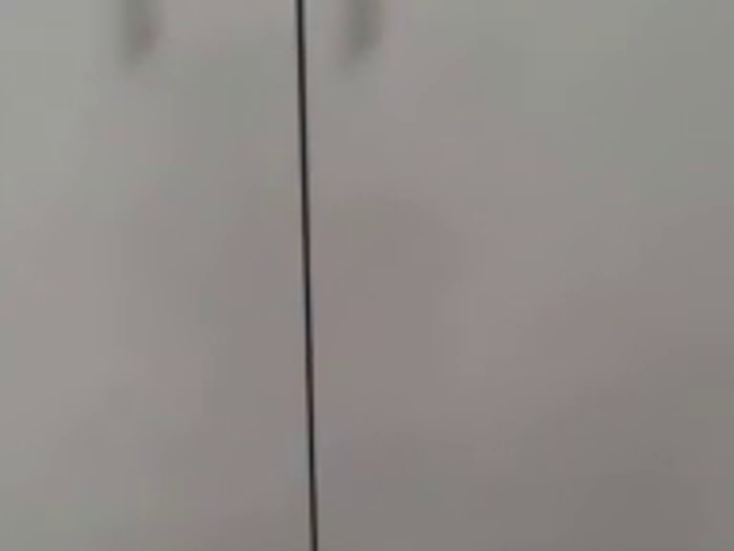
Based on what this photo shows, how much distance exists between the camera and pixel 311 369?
23.43 inches

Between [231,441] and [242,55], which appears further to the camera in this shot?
[231,441]

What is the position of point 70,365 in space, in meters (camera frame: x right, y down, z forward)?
(-0.141, 0.043, 0.590)

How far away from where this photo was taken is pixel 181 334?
0.580 meters

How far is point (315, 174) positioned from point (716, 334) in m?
0.202

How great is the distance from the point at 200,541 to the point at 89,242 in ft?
0.654

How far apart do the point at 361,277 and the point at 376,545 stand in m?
0.182

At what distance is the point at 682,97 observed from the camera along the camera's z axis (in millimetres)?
510

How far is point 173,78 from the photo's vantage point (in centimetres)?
50.3

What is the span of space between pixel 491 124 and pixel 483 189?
0.099ft

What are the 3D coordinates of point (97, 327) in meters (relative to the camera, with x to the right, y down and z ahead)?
(-0.125, 0.025, 0.578)

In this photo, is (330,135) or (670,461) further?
(670,461)

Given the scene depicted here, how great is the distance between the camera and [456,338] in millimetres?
583

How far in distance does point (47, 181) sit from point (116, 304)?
6.8cm

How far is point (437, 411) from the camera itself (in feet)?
2.007

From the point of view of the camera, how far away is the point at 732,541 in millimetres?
670

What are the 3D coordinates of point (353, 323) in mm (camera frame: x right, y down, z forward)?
(-6, 23, 578)

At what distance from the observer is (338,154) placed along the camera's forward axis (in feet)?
1.724

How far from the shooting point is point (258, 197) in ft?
1.760

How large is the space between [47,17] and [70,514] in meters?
0.281
